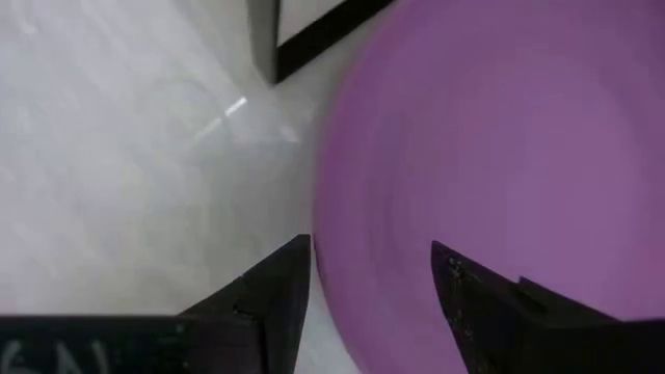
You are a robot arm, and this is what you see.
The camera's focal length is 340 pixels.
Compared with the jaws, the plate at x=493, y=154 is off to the right.
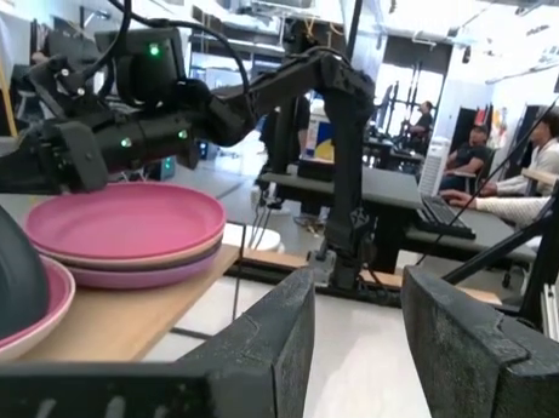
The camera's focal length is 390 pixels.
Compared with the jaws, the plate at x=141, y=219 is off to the left.
